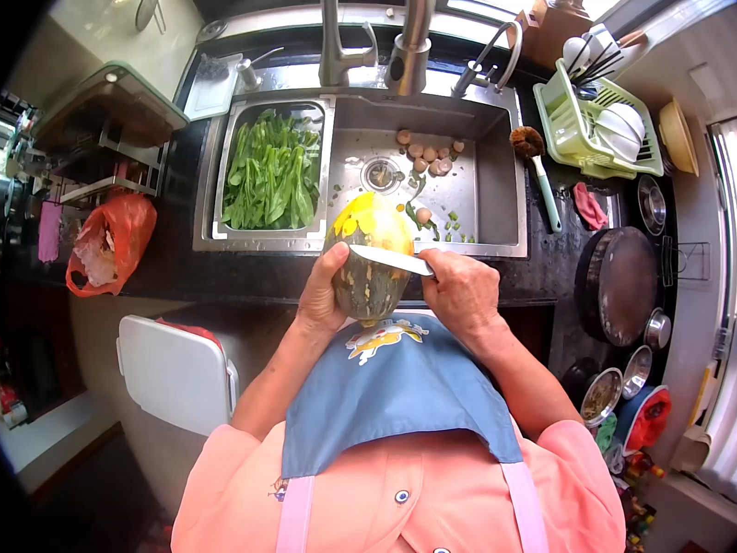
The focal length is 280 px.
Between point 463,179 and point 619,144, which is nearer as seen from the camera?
point 619,144

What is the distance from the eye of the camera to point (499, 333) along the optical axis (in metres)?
0.32

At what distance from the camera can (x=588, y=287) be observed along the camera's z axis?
56.8cm

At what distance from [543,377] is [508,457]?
0.17 metres

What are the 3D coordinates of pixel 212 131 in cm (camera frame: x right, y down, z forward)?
(-37.0, -32.5, 51.7)

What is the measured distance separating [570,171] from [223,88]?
2.968 feet

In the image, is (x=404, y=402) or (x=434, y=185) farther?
(x=434, y=185)

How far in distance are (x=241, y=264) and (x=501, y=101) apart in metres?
0.72

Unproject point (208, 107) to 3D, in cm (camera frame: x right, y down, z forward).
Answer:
(-39.2, -39.0, 50.3)

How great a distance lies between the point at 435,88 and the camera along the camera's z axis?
560 millimetres

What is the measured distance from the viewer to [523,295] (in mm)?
571

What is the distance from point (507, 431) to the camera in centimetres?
21.4

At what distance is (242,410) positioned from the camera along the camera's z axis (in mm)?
355

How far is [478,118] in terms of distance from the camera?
2.067 feet

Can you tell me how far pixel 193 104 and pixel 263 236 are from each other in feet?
1.34

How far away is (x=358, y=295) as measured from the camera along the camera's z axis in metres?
0.34

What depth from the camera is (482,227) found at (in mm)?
765

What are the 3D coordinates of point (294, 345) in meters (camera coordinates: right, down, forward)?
(-0.100, 0.092, 0.360)

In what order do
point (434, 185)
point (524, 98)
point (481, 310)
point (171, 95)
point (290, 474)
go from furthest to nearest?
point (434, 185) > point (524, 98) > point (171, 95) > point (481, 310) > point (290, 474)

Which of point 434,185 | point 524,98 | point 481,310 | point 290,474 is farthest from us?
point 434,185

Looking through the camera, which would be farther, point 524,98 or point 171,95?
point 524,98

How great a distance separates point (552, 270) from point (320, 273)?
21.95 inches

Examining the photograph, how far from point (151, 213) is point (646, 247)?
4.428ft
